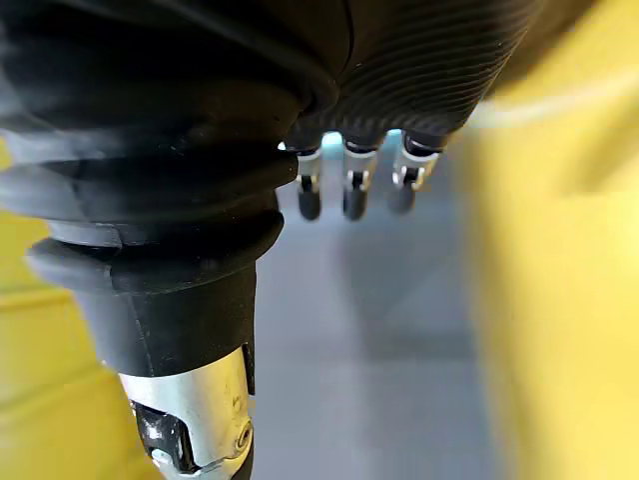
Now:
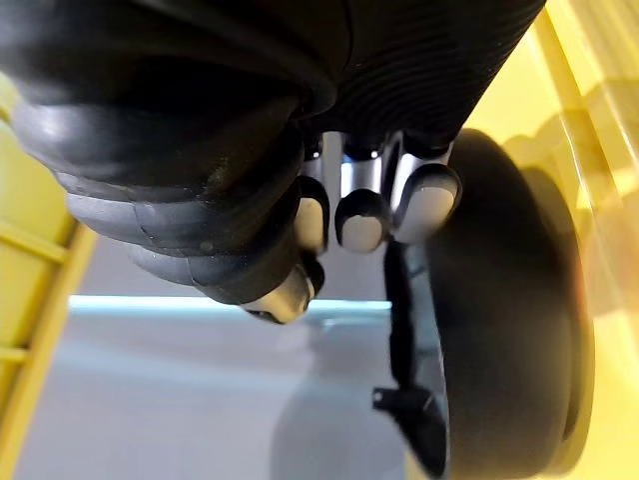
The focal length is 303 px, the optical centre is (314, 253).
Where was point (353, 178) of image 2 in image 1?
moved
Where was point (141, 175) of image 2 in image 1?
on the gripper
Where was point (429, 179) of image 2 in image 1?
moved
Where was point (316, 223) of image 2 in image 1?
moved
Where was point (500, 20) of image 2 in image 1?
on the gripper
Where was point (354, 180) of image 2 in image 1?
moved
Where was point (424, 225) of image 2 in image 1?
moved
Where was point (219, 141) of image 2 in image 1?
on the gripper
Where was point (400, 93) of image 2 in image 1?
on the gripper
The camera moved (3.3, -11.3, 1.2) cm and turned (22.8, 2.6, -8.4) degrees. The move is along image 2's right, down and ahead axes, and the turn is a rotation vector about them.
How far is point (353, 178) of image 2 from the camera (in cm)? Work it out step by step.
In image 1: it moved, so can't triangulate
Depth by eye ≈ 12.6 cm
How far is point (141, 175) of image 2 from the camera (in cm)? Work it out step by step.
In image 1: it moves with the camera, so can't triangulate
Depth by eye ≈ 4.9 cm
